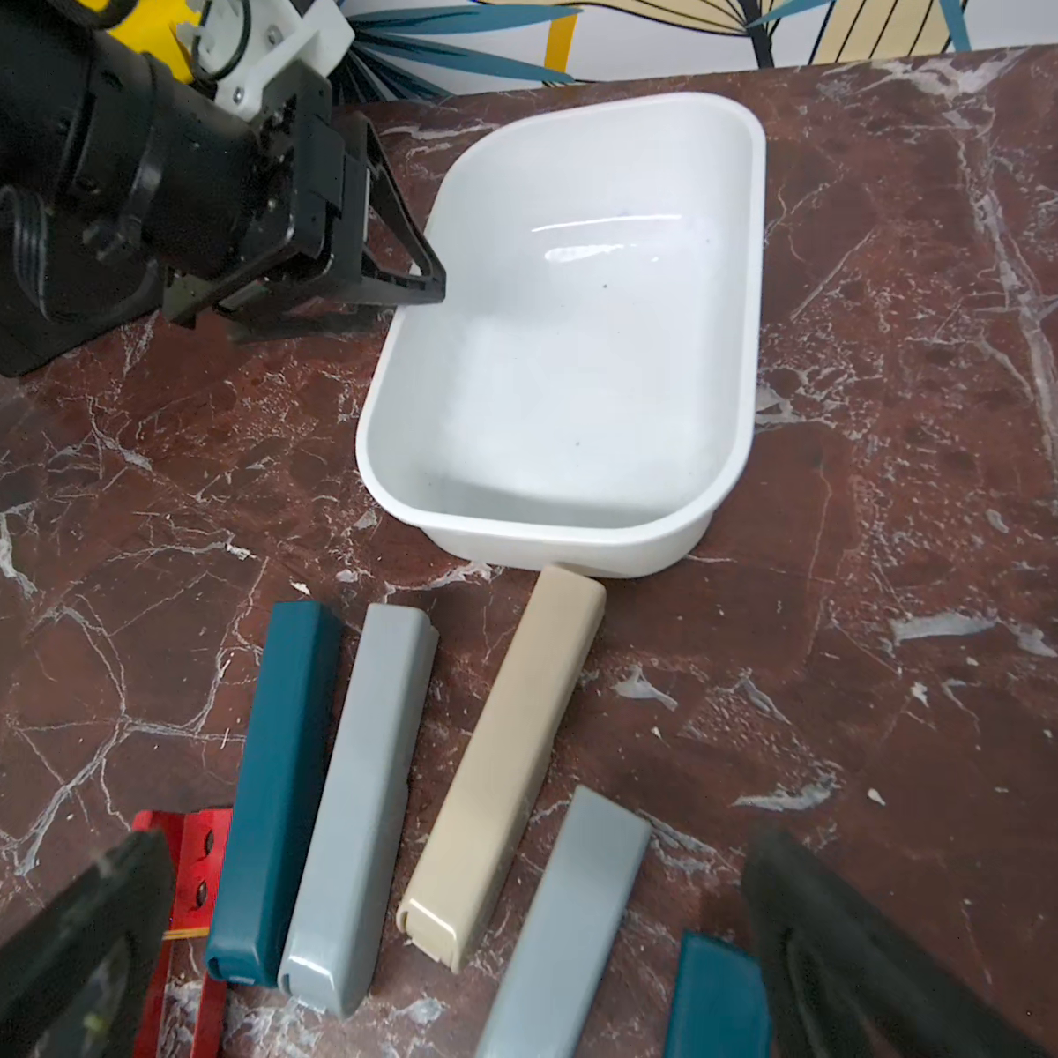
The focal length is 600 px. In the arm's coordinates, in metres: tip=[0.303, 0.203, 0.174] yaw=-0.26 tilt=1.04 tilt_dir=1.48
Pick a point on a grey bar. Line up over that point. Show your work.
Grey bar: at (550, 979)
Going straight down, the gripper lands at: (561, 891)
Error right in the picture ≈ -0.006 m
Error up in the picture ≈ -0.022 m
Picture right, in the arm's axes = (cos(yaw), sin(yaw)) = (cos(-0.26), sin(-0.26)) = (0.966, -0.257)
Picture up, in the arm's axes = (-sin(yaw), cos(yaw)) = (0.257, 0.966)
Move = error right * picture right + error up * picture up = -0.006 * (0.966, -0.257) + (-0.022) * (0.257, 0.966) = (-0.011, -0.020) m
Target = tip + move = (0.303, 0.203) + (-0.011, -0.020) = (0.292, 0.183) m
Distance to move = sqrt((-0.011)^2 + (-0.020)^2) = 0.023 m
Lined up to begin with (within 0.02 m)? 0.023 >= 0.02, so no
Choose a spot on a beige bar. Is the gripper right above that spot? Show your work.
Beige bar: at (450, 890)
Going straight down, the gripper lands at: (561, 891)
Error right in the picture ≈ -0.041 m
Error up in the picture ≈ 0.001 m
Picture right, in the arm's axes = (cos(yaw), sin(yaw)) = (cos(-0.26), sin(-0.26)) = (0.966, -0.257)
Picture up, in the arm's axes = (-sin(yaw), cos(yaw)) = (0.257, 0.966)
Move = error right * picture right + error up * picture up = -0.041 * (0.966, -0.257) + 0.001 * (0.257, 0.966) = (-0.039, 0.012) m
Target = tip + move = (0.303, 0.203) + (-0.039, 0.012) = (0.264, 0.215) m
Distance to move = sqrt((-0.039)^2 + 0.012^2) = 0.041 m
Lined up (within 0.02 m)? 0.041 >= 0.02, so no
